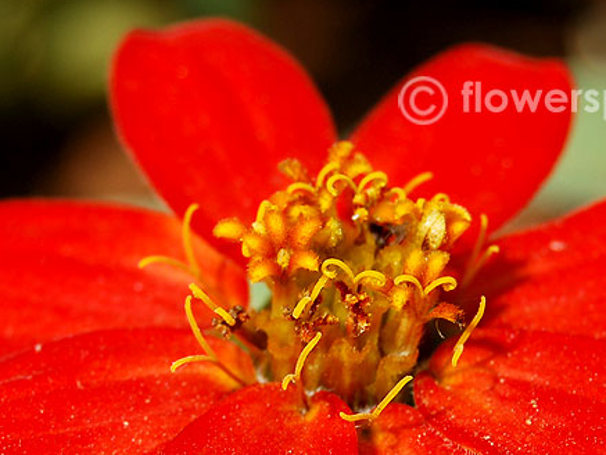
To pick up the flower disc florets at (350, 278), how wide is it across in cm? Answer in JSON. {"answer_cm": 1.2}
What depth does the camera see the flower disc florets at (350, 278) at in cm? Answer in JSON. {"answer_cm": 9.7}
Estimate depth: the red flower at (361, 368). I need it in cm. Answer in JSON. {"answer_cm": 9.7}
